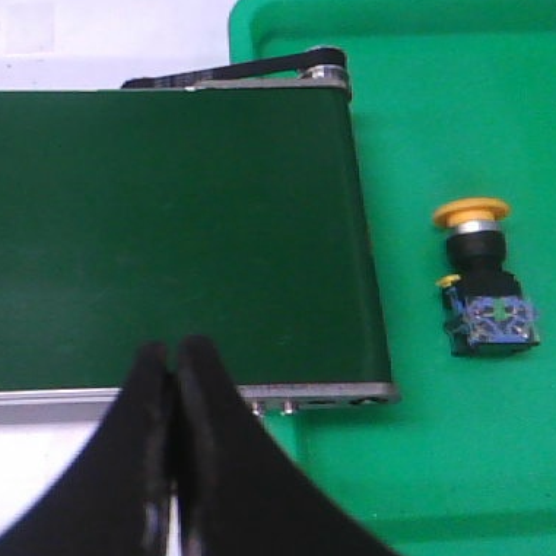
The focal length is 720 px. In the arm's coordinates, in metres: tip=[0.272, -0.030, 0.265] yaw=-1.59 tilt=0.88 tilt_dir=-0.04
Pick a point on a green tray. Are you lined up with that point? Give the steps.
Green tray: pixel (501, 86)
Spot straight below the gripper: (184, 541)
Gap right in the picture ≈ 0.204 m
Gap up in the picture ≈ 0.254 m
Picture right, in the arm's axes = (cos(yaw), sin(yaw)) = (cos(-1.59), sin(-1.59)) = (-0.019, -1.000)
Picture up, in the arm's axes = (-sin(yaw), cos(yaw)) = (1.000, -0.019)
Move = gap right * picture right + gap up * picture up = 0.204 * (-0.019, -1.000) + 0.254 * (1.000, -0.019) = (0.250, -0.209) m
Goal = tip + move = (0.272, -0.030) + (0.250, -0.209) = (0.522, -0.239) m
Length of the move = sqrt(0.250^2 + (-0.209)^2) = 0.326 m
Lined up (within 0.02 m)? 0.326 >= 0.02, so no
